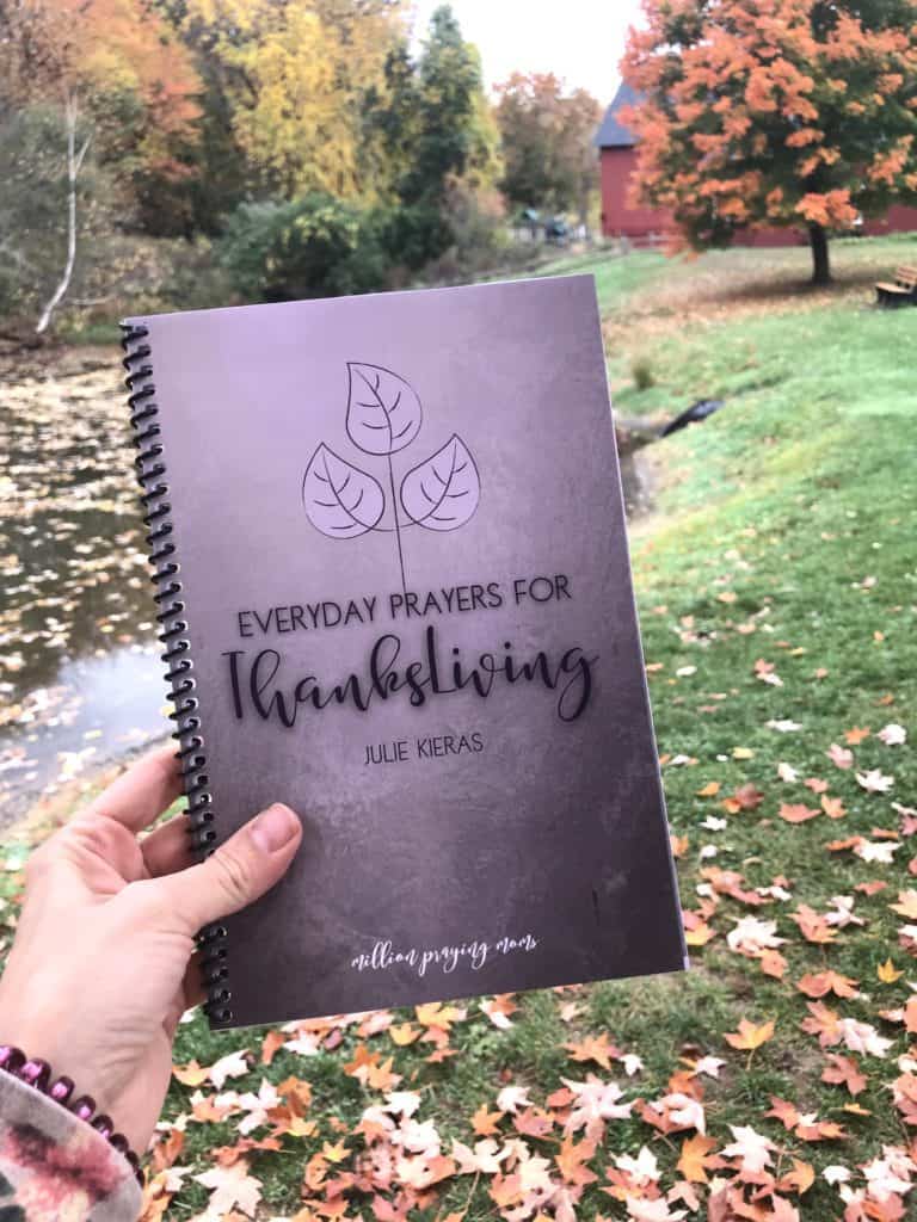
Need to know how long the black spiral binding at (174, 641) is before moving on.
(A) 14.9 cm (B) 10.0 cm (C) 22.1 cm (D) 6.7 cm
(C) 22.1 cm
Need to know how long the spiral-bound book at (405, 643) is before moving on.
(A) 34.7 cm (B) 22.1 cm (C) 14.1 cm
(B) 22.1 cm
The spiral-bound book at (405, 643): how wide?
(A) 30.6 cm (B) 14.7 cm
(B) 14.7 cm
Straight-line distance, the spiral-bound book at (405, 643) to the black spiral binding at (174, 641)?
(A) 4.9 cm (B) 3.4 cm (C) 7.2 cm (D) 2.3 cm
(C) 7.2 cm
